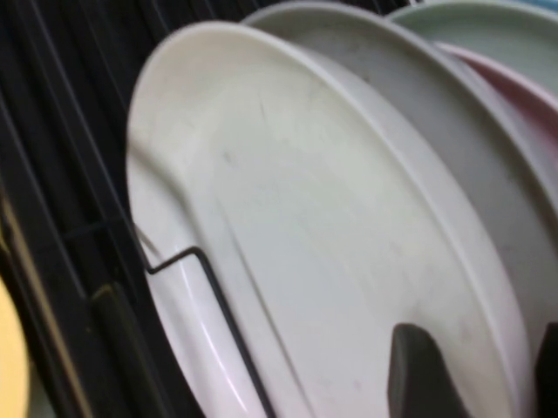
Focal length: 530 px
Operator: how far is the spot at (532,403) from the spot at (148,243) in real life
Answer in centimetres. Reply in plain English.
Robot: Straight-line distance, the spot at (148,243) to the spot at (532,403): 17.2 cm.
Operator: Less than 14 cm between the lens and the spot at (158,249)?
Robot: No.
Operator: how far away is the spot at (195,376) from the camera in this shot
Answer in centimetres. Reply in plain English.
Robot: The estimated depth of the spot at (195,376) from the camera is 24.1 cm.
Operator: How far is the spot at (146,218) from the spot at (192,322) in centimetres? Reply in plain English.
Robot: The spot at (192,322) lies at a distance from the spot at (146,218) of about 5.3 cm.
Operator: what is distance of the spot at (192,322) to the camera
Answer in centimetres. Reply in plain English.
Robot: The distance from the camera to the spot at (192,322) is 24.3 cm.
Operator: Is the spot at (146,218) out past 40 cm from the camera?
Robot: No.
